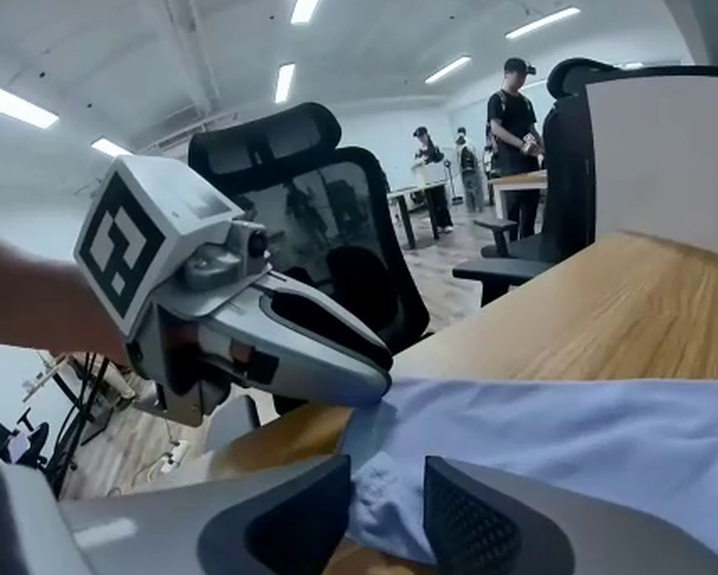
Q1. Between the spot at pixel <562, 335> and the spot at pixel <300, 216>, which is at greater depth?
A1. the spot at pixel <300, 216>

Q2. What is the true 3D distance from the spot at pixel <439, 256> to the spot at pixel <205, 347>? Measure in m.
A2. about 2.950 m

Q3. Give the depth of the spot at pixel <345, 559> relative to the camera. Measure in m.
A3. about 0.070 m

Q4. Depth to the spot at pixel <205, 347>, please. Measure in m.
A4. about 0.125 m

